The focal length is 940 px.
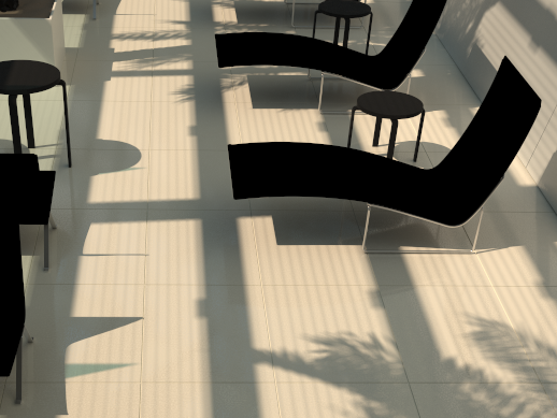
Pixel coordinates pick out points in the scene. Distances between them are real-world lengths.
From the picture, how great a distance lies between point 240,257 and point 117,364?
5.18 ft

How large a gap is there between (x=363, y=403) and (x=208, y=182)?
308 cm

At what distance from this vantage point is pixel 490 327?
251 inches

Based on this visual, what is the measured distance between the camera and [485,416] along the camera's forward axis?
552 centimetres

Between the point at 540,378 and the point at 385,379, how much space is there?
3.18ft

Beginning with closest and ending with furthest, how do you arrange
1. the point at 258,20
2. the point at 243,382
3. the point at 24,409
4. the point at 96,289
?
the point at 24,409, the point at 243,382, the point at 96,289, the point at 258,20

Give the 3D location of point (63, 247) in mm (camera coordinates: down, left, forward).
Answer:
(268, 1581, 6970)

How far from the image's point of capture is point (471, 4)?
36.0ft

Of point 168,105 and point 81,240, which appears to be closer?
point 81,240

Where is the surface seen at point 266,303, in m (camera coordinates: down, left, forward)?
(0.63, 0.08, 6.46)

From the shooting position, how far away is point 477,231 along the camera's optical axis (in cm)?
717

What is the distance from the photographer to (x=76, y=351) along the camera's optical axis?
581 cm

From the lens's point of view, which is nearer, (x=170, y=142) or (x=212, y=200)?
(x=212, y=200)

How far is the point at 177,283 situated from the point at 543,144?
359 cm

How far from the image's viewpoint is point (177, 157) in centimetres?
849

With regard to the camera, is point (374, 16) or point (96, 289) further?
point (374, 16)

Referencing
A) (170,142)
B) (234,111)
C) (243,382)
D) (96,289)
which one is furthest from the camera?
(234,111)

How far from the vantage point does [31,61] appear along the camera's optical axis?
26.6 feet

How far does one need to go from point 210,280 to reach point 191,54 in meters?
4.72

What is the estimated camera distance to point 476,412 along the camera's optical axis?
555 cm

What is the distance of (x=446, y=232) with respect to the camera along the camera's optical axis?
754 centimetres

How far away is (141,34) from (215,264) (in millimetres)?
5170

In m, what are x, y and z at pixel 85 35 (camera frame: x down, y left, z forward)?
(-1.91, 2.20, 11.24)
